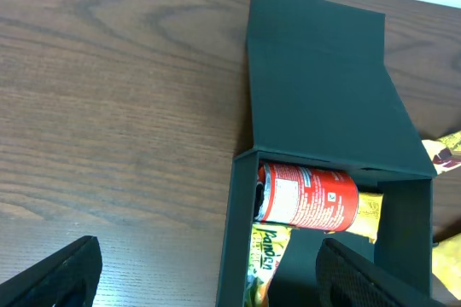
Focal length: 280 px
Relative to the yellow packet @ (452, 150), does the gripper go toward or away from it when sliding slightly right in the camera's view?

Toward.

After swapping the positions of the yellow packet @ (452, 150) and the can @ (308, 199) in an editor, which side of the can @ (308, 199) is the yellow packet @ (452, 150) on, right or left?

Left.

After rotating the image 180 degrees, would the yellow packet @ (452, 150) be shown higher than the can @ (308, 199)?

No.

